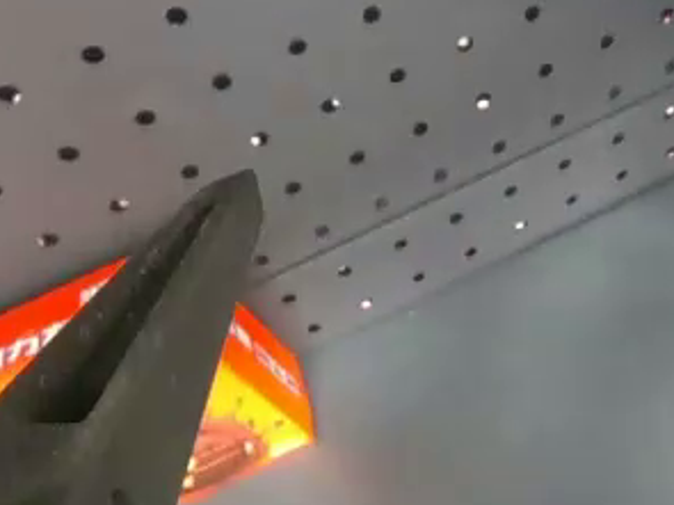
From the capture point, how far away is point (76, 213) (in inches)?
10.05

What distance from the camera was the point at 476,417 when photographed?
27.8 centimetres

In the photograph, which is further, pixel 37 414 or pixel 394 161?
pixel 394 161

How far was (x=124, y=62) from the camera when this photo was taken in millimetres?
222

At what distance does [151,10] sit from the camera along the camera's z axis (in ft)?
0.70

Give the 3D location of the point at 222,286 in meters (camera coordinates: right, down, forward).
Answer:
(-0.016, 0.005, 0.114)

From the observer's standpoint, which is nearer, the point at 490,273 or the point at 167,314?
the point at 167,314

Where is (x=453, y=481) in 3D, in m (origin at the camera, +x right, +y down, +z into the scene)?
(0.042, 0.082, 0.266)

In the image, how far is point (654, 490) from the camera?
24.0 centimetres

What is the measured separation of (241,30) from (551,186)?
0.476 feet

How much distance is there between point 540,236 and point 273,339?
0.401 ft

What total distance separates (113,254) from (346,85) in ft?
0.32

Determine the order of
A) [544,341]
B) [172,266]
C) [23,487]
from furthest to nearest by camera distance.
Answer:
1. [544,341]
2. [172,266]
3. [23,487]

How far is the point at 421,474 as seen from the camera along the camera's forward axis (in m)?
0.27

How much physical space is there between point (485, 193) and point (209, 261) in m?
0.20

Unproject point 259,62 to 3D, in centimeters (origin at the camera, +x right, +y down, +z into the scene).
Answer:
(-2.2, -5.7, 23.3)

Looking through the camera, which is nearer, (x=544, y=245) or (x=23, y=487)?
(x=23, y=487)

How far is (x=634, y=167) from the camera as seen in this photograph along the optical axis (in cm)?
30.9

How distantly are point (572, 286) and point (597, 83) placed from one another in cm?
8.5

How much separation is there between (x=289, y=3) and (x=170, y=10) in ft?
0.10

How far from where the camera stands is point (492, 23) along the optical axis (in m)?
0.24

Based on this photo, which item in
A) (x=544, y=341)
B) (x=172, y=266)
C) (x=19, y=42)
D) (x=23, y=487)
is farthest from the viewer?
(x=544, y=341)

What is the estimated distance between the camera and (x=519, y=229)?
31.6 cm
